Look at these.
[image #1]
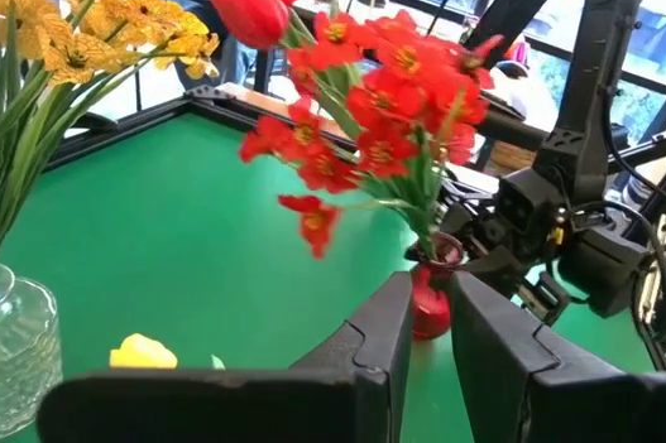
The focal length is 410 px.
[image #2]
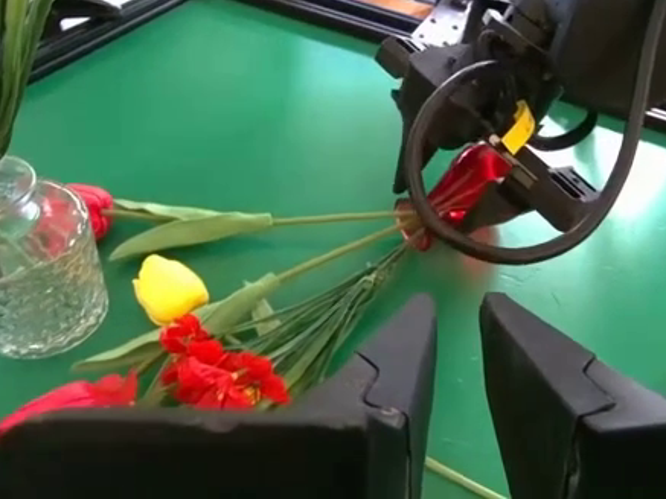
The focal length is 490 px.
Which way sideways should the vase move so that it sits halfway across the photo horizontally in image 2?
right
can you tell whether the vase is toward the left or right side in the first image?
left
